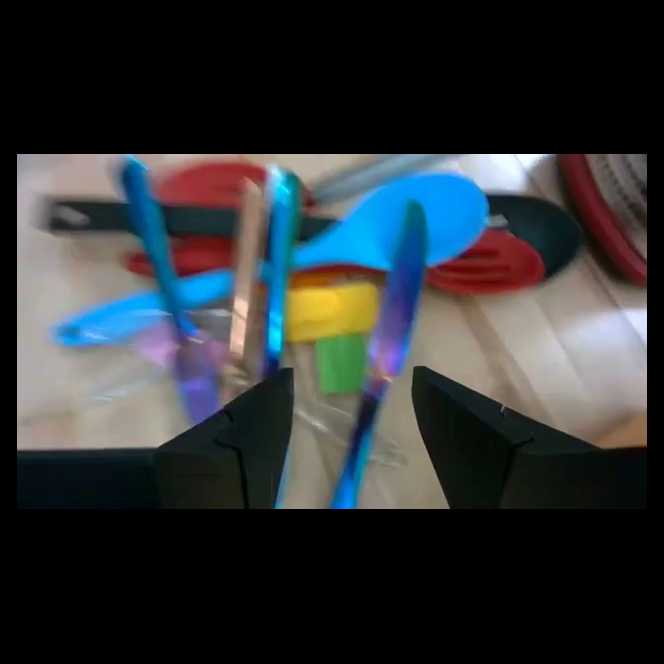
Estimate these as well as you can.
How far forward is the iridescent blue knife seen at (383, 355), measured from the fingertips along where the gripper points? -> 7.0cm
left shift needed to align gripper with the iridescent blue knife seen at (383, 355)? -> no
